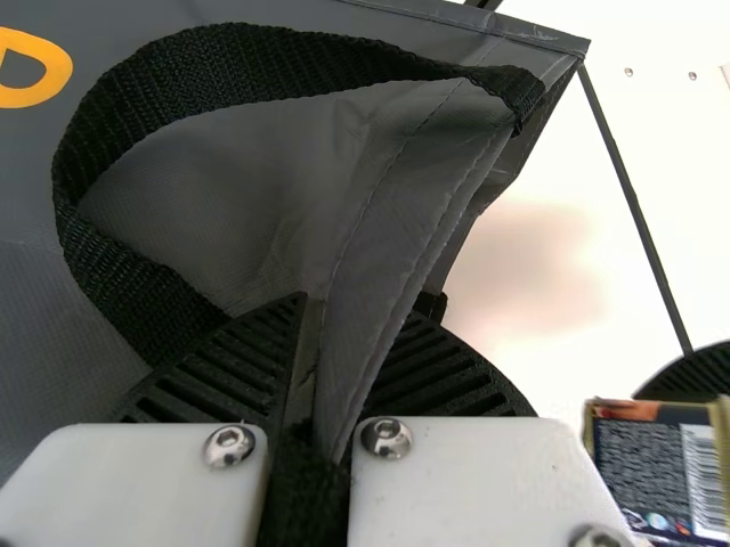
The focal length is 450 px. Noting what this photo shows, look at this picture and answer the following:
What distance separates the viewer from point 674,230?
1.676 ft

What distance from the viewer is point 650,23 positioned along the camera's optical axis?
2.015 feet

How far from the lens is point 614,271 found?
1.491 ft

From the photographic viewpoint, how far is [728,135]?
1.993 ft

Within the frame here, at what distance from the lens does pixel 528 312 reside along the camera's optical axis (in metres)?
0.401

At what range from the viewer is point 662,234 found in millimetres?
502

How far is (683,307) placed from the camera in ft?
1.580

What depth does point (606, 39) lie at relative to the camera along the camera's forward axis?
56.0cm

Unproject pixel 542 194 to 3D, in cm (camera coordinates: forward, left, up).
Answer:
(44.8, -17.9, 7.3)

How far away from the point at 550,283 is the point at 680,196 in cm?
25.6

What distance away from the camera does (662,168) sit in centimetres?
53.5

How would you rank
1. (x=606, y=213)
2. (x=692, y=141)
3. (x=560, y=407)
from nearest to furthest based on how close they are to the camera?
(x=560, y=407), (x=606, y=213), (x=692, y=141)

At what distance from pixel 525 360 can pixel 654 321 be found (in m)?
0.177

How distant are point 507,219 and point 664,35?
0.446 meters

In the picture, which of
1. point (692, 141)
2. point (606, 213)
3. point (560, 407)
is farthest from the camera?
point (692, 141)

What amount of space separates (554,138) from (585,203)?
0.254ft

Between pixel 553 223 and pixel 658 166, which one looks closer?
pixel 553 223

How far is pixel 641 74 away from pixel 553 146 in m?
0.223

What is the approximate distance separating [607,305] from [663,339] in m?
0.079

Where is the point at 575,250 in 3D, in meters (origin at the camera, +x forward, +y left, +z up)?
(0.443, -0.210, 0.016)

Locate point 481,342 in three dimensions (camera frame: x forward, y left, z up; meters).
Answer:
(0.376, -0.099, -0.064)

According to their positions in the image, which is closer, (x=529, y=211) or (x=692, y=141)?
(x=529, y=211)
